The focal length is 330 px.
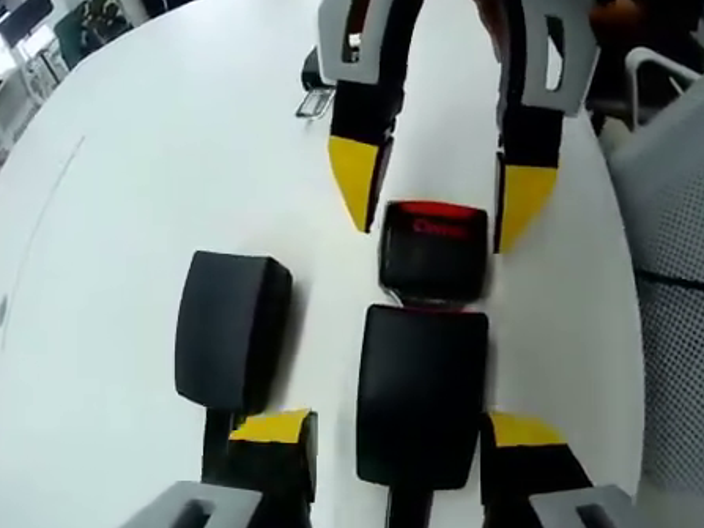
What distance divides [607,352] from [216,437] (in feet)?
0.653

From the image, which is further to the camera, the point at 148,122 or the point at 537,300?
the point at 148,122

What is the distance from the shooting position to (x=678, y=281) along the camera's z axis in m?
0.123

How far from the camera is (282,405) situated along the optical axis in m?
0.150

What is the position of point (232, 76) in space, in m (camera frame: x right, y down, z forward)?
(-0.125, -0.183, 0.280)

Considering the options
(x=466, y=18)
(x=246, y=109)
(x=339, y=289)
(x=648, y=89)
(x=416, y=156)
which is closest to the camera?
(x=339, y=289)

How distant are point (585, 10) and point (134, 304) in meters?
0.276

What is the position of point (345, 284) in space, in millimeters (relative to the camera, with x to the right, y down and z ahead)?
(-3, 10, 170)

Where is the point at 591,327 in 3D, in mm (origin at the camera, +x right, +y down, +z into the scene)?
(120, 34, 136)

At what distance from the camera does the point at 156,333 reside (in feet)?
0.583

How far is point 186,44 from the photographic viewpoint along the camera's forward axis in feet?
1.185

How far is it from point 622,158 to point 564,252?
0.322ft

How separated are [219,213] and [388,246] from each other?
0.121m

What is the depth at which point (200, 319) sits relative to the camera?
14.3 cm

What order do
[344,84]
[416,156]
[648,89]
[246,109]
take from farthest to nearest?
[648,89]
[246,109]
[416,156]
[344,84]

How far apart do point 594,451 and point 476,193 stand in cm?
15.7

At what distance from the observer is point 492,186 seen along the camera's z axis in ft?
0.587

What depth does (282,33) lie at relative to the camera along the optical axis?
307 mm

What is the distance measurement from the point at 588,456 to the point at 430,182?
0.572ft

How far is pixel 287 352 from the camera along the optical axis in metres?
0.160

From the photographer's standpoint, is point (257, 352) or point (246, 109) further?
point (246, 109)

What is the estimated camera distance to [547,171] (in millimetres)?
104

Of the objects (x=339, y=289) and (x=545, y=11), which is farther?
(x=339, y=289)
